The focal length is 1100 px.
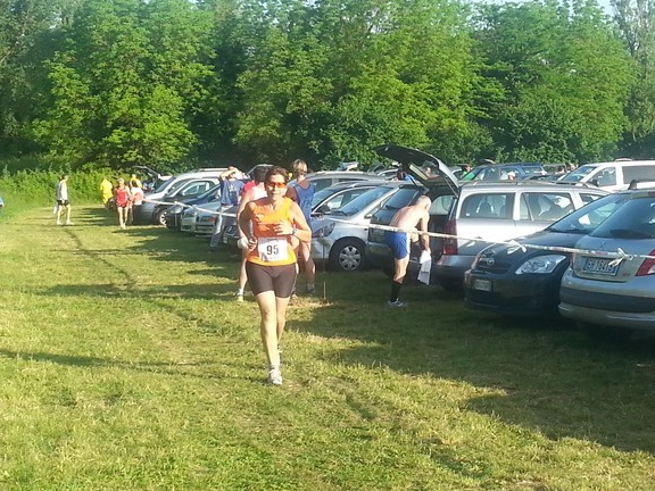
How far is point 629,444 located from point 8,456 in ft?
12.8

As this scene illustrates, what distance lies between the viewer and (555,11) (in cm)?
6427

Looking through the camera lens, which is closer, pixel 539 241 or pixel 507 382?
pixel 507 382

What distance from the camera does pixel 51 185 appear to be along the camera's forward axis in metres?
58.3

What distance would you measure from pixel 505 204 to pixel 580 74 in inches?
2010

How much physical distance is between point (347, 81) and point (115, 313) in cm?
4390

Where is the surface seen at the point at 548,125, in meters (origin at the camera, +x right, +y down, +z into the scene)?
(10.43, -5.65, 51.63)

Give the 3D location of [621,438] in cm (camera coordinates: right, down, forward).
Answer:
(194, 127, 723)

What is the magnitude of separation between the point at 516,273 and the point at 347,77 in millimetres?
45598

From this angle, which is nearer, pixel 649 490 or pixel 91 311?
pixel 649 490

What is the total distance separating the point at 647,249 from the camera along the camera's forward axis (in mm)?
9533

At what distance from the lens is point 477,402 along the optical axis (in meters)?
8.25

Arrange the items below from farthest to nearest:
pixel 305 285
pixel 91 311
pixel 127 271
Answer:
pixel 127 271 > pixel 305 285 > pixel 91 311

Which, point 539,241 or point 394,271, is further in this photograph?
point 394,271

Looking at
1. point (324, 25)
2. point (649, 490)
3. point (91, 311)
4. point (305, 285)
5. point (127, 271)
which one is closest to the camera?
point (649, 490)

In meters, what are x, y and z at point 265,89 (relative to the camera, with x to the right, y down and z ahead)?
(-3.18, -8.03, 56.25)

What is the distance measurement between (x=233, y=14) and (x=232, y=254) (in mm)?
51855

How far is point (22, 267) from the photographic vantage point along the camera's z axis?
19.4 meters

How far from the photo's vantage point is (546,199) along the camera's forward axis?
14220 mm

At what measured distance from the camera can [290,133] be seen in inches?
2185

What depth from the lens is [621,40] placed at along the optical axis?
242ft

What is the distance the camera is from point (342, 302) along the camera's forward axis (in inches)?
563

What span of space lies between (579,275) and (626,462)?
3659 millimetres
